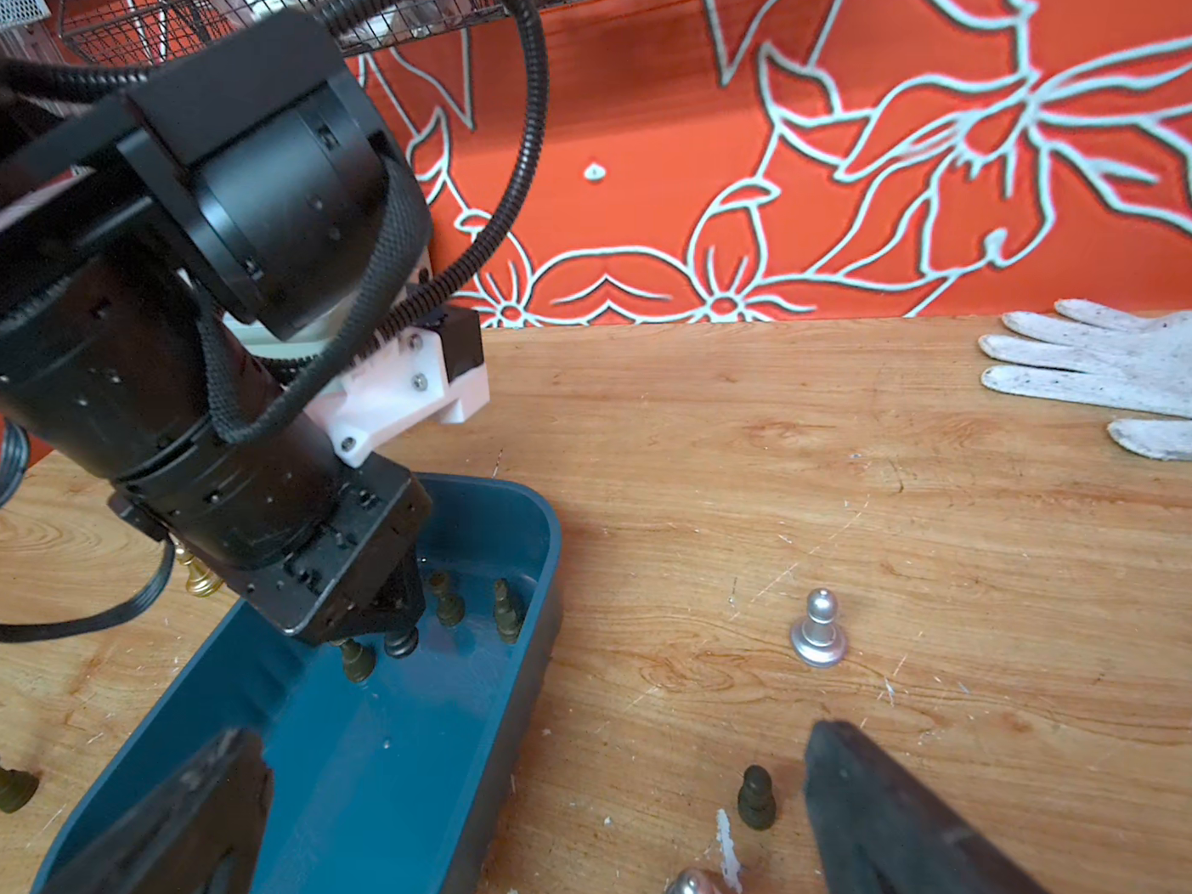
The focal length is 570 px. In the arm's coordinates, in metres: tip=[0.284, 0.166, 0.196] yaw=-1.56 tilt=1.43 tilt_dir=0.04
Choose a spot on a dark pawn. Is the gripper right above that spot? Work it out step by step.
Dark pawn: at (754, 799)
Spot straight below the gripper: below the image
Error right in the image ≈ 0.056 m
Error up in the image ≈ 0.061 m
Image right, in the arm's axes = (cos(yaw), sin(yaw)) = (cos(-1.56), sin(-1.56)) = (0.011, -1.000)
Image up, in the arm's axes = (-sin(yaw), cos(yaw)) = (1.000, 0.011)
Move = error right × image right + error up × image up = 0.056 × (0.011, -1.000) + 0.061 × (1.000, 0.011) = (0.062, -0.055) m
Target = tip + move = (0.284, 0.166) + (0.062, -0.055) = (0.346, 0.111) m
Distance to move = √(0.062² + (-0.055)²) = 0.083 m
Lined up (within 0.02 m)? 0.083 ≥ 0.02, so no
